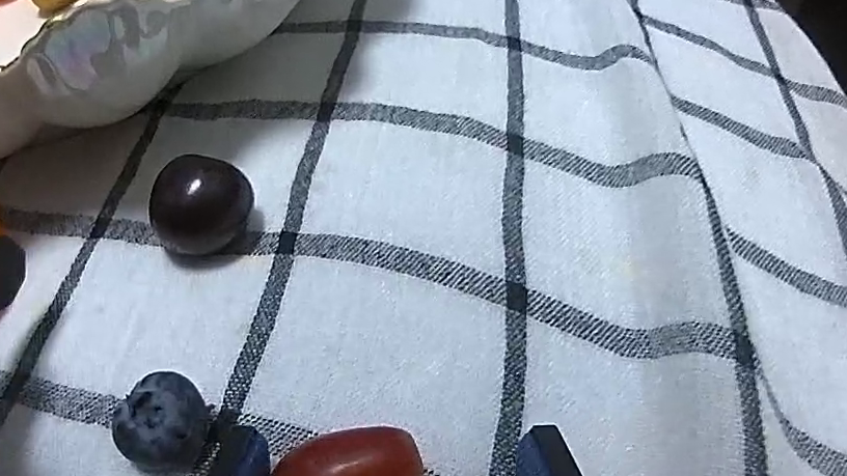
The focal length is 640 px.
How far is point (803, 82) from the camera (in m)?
0.199
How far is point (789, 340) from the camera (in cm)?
13.6
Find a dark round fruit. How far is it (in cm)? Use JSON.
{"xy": [201, 202], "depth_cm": 15.6}
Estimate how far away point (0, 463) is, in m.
0.130
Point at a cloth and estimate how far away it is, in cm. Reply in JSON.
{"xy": [552, 165], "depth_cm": 17.8}
